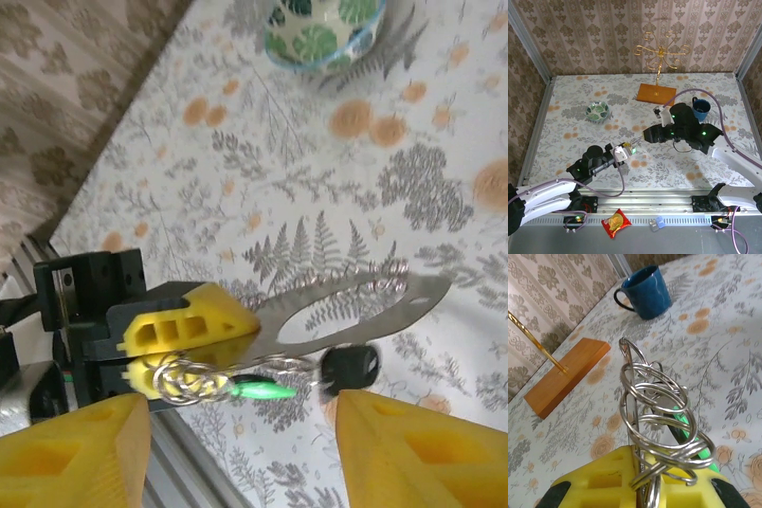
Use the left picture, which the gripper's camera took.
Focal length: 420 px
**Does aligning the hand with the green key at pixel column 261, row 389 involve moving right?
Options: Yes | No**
Yes

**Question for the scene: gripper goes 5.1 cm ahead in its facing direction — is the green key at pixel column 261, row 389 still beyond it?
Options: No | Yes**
Yes

